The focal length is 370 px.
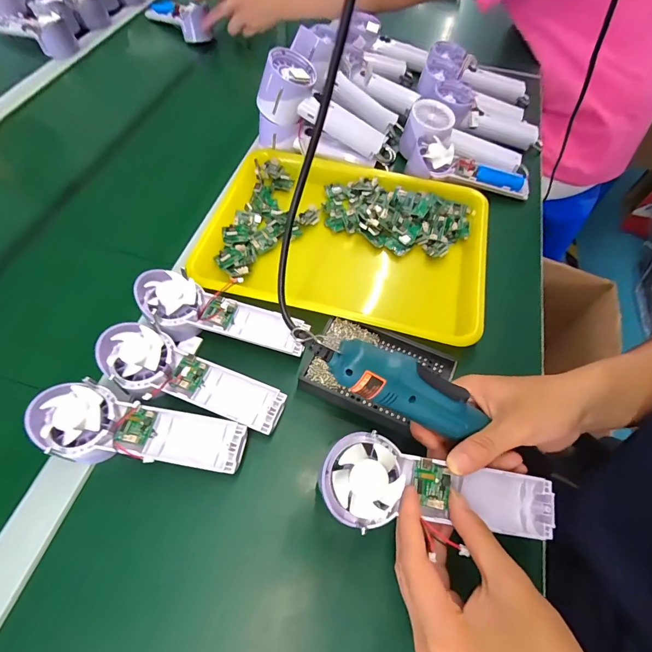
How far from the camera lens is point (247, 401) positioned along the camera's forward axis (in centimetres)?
34.6

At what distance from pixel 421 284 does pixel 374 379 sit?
219mm

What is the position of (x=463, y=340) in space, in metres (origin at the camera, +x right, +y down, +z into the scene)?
(0.142, 0.016, 0.382)

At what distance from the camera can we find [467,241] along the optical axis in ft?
1.585

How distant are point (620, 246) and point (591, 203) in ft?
2.062

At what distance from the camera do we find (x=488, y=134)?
56.8 centimetres

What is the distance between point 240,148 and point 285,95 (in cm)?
34.4

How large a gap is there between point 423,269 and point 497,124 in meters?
0.296

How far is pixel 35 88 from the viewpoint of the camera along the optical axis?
2.075ft

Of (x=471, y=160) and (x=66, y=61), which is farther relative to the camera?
(x=66, y=61)

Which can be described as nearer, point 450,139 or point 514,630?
point 514,630

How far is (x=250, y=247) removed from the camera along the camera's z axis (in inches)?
17.65

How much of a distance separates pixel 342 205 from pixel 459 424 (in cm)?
32.8

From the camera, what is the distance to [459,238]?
479mm

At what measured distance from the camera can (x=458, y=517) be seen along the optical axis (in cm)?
25.2

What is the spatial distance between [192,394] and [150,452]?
6.0 centimetres

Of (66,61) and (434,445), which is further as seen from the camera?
(66,61)

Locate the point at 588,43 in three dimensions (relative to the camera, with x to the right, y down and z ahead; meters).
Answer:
(0.471, -0.506, 0.684)

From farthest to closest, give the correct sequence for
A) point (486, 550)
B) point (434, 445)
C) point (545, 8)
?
point (545, 8) > point (434, 445) > point (486, 550)

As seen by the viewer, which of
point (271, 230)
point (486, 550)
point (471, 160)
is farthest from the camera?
point (471, 160)

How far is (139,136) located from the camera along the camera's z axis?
0.650 m

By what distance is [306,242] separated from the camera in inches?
18.72

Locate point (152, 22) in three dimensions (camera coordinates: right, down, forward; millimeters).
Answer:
(-353, -612, 763)
